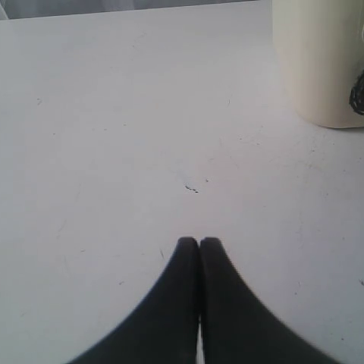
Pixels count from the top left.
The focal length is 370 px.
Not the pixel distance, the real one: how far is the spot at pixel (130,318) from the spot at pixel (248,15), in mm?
About 603 millimeters, straight-line.
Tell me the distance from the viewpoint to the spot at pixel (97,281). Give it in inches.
Roughly 10.5 inches from the viewpoint.
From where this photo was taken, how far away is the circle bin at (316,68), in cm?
Approximately 31.7 centimeters.
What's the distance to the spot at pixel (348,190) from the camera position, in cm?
Roughly 30.4 centimeters.
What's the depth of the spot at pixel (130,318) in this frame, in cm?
Approximately 7.6 centimeters.
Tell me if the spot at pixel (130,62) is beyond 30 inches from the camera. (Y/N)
N
